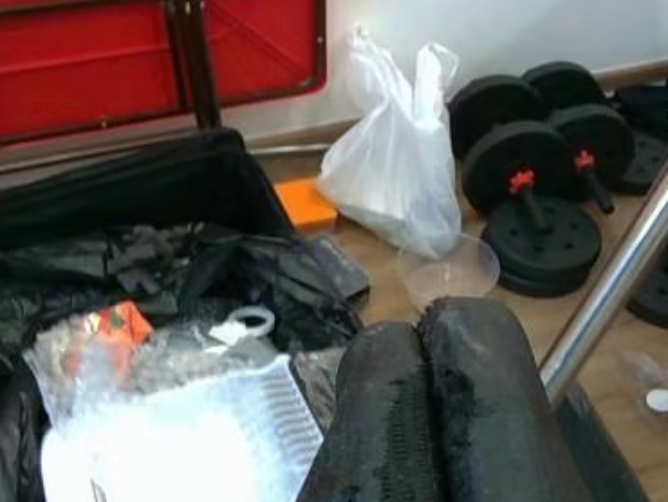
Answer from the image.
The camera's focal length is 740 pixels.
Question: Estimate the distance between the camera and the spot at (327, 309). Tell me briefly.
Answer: Around 0.95 metres.

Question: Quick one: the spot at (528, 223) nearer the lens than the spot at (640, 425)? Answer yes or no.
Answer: no

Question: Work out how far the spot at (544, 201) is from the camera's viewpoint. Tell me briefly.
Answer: Somewhere near 1.33 metres.

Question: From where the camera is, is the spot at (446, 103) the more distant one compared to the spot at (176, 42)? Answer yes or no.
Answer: yes

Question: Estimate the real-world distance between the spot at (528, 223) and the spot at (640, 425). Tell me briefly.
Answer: About 0.39 metres.

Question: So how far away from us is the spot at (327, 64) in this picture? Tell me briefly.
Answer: 1.41 metres.

